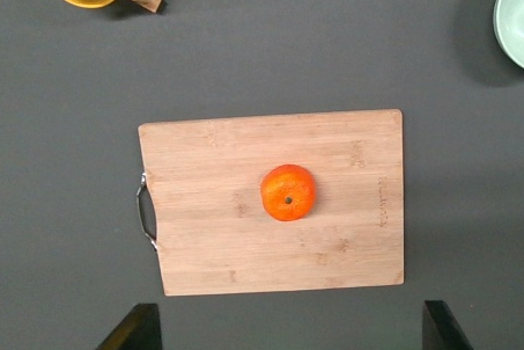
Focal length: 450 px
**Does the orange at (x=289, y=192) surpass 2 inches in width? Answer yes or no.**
yes

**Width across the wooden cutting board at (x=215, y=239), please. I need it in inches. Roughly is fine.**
around 13 inches

